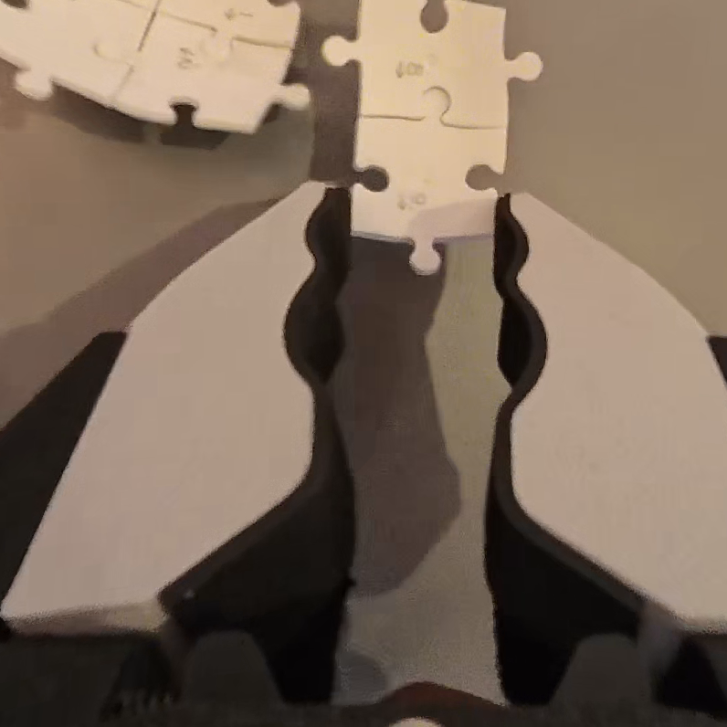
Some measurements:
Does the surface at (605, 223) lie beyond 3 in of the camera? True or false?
True.

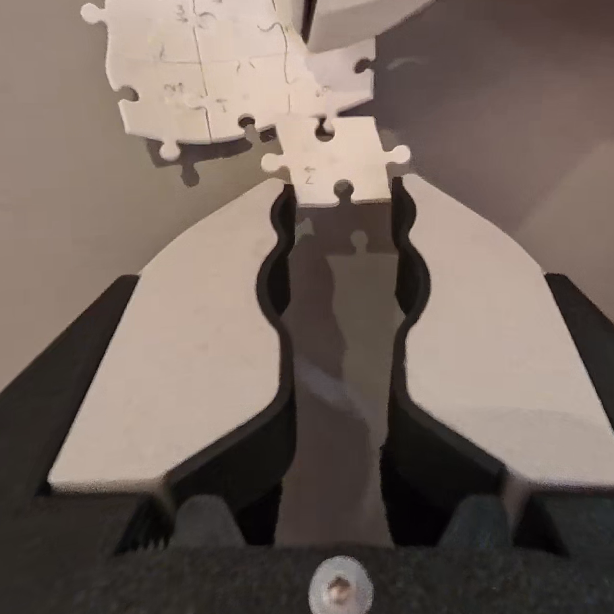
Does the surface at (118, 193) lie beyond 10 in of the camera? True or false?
False.

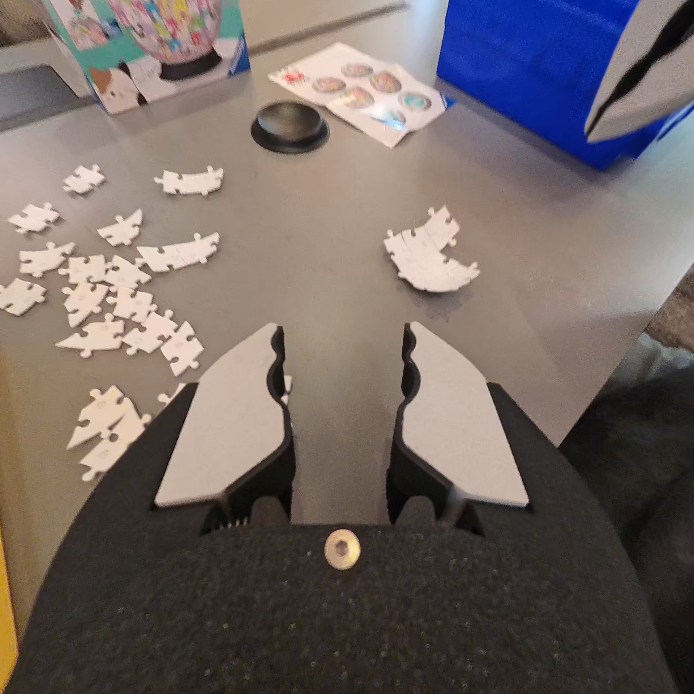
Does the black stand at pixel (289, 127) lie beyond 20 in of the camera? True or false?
False.

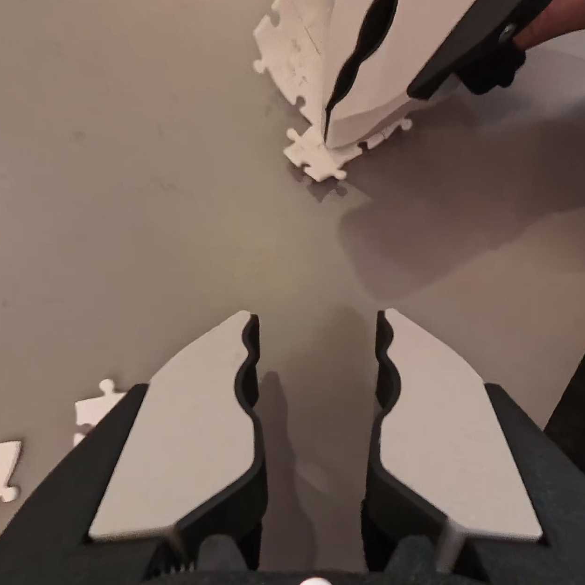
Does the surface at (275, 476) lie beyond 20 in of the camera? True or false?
False.

